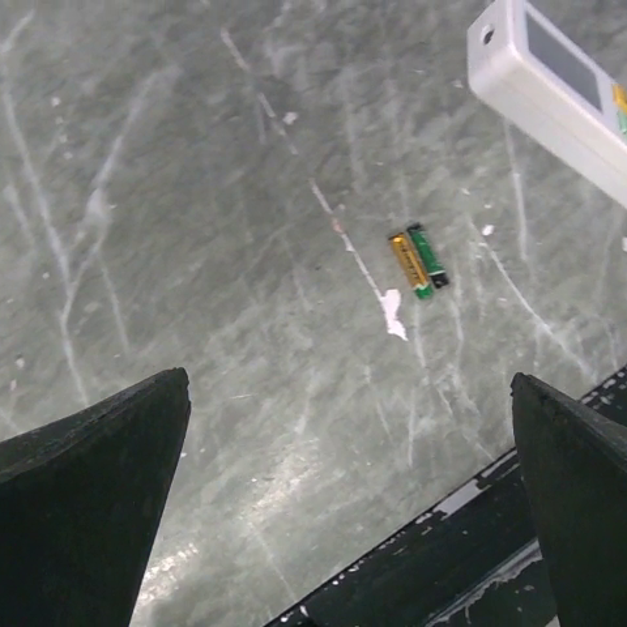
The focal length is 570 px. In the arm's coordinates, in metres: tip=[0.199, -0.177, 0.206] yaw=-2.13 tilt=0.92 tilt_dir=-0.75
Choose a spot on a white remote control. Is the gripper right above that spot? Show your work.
White remote control: at (540, 81)
Going straight down, the gripper lands at: (281, 348)
Offset right in the image ~ 0.060 m
Offset up in the image ~ 0.091 m
Image right, in the arm's axes = (cos(yaw), sin(yaw)) = (cos(-2.13), sin(-2.13)) = (-0.531, -0.848)
Image up, in the arm's axes = (-sin(yaw), cos(yaw)) = (0.848, -0.531)
Move = offset right * image right + offset up * image up = 0.060 * (-0.531, -0.848) + 0.091 * (0.848, -0.531) = (0.045, -0.099) m
Goal = tip + move = (0.199, -0.177) + (0.045, -0.099) = (0.244, -0.276) m
Length of the move = sqrt(0.045**2 + (-0.099)**2) = 0.109 m
Lined up (within 0.02 m)? 0.109 >= 0.02, so no
